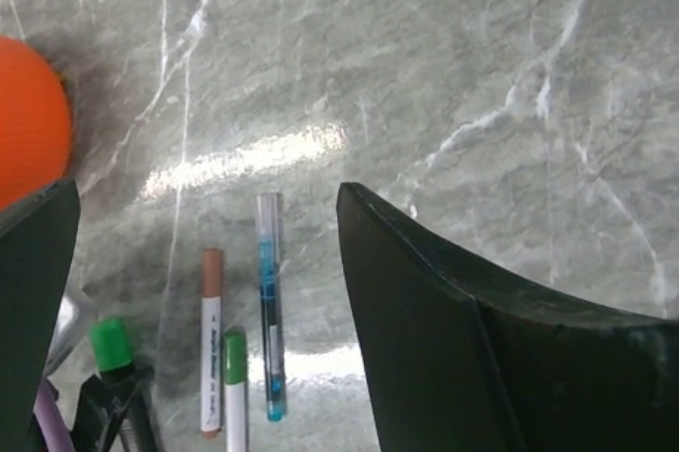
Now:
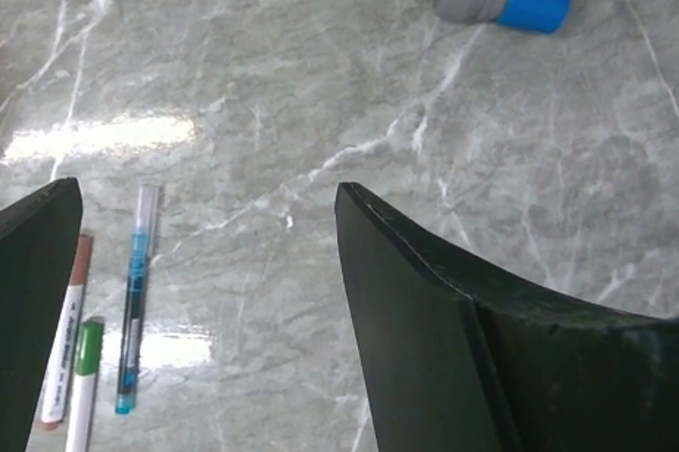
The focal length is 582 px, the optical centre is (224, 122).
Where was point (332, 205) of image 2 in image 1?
[456, 188]
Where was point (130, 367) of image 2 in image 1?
[275, 374]
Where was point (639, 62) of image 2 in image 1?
out of view
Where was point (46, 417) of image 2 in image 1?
[205, 426]
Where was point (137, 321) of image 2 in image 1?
[276, 328]
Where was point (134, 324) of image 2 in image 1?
[273, 331]
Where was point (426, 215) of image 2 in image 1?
[567, 186]
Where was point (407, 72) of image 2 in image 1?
[517, 34]
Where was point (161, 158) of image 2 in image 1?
[274, 164]
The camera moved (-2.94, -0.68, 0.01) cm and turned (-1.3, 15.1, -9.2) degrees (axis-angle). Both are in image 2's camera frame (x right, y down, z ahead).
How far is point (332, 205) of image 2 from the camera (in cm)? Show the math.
Same point in image 1: (456, 188)
Lens distortion: small
Corrected for the turn = (456, 188) rotated by (1.3, -15.1, 9.2) degrees = (281, 193)
Shift in x = 281 - 332 = -51 px
Pixels from centre = 281 - 224 = 57 px
Depth = (focal length * move right - pixels from centre * move ahead) / shift = (582 * (-2.94) - 57 * 0.01) / (-51) = (-1711.08 - 0.57) / (-51) = -1711.65 / (-51) = 33.6 cm
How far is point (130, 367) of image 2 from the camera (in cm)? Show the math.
Same point in image 1: (275, 374)
Lens distortion: small
Corrected for the turn = (275, 374) rotated by (1.3, -15.1, 9.2) degrees = (81, 356)
Shift in x = 81 - 130 = -49 px
Pixels from centre = 81 - 224 = -143 px
Depth = (focal length * move right - pixels from centre * move ahead) / shift = (582 * (-2.94) - (-143) * 0.01) / (-49) = (-1711.08 - (-1.43)) / (-49) = -1709.65 / (-49) = 34.9 cm
